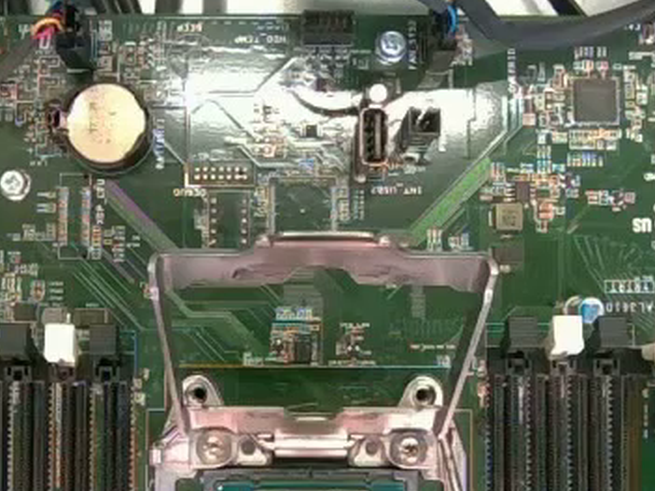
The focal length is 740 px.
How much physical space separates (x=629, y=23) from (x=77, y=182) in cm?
14.2

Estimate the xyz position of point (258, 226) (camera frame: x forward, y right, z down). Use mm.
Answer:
(185, -17, -4)

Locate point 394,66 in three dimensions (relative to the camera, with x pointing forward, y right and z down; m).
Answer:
(0.194, 0.017, -0.045)

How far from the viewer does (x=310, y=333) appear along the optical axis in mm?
182

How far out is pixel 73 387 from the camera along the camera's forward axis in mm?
173

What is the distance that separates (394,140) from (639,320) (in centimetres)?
7.5

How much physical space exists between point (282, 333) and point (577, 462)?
78mm

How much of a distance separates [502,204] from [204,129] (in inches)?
3.01

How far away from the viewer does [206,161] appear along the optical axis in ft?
0.614

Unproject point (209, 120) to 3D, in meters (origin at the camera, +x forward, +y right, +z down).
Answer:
(0.189, -0.030, -0.031)

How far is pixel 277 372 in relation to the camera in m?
0.180

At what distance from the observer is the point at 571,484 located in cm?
17.8

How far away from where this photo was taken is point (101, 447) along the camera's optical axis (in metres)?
0.174

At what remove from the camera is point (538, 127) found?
0.194 meters

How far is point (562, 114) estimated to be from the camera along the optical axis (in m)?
0.195

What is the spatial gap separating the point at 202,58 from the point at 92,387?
0.285 ft

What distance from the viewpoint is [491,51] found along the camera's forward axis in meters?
0.196

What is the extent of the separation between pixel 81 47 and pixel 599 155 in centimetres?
13.1
